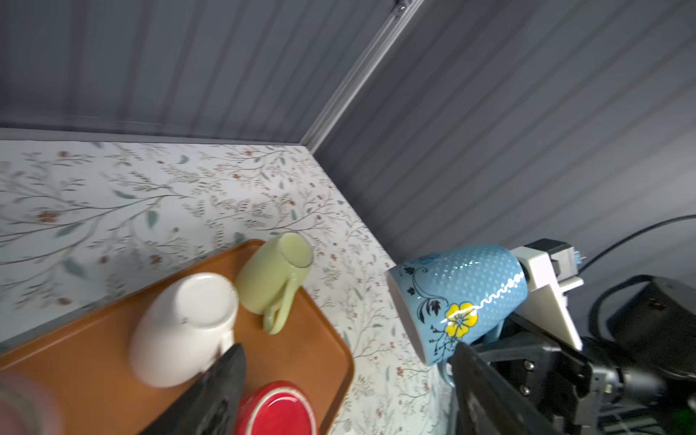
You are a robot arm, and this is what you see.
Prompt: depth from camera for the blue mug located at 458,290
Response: 186 millimetres

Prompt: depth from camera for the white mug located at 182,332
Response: 202 millimetres

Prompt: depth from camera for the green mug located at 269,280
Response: 316 millimetres

